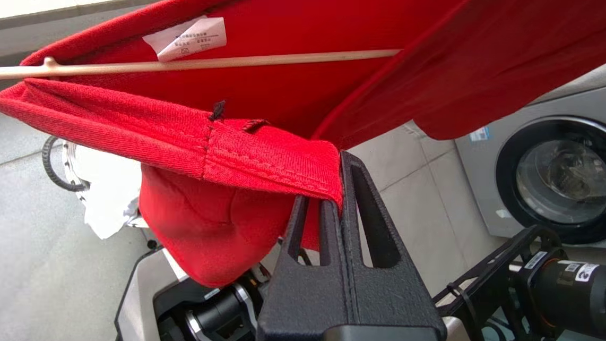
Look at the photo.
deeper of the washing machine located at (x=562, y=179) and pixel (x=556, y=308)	The washing machine located at (x=562, y=179)
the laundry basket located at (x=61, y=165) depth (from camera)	29 inches
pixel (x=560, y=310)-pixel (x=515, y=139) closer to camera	Pixel (x=560, y=310)
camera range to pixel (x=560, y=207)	57 inches
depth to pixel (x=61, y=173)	28 inches
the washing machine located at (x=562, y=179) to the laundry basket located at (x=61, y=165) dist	71 inches
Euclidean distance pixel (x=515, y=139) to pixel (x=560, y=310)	46 inches
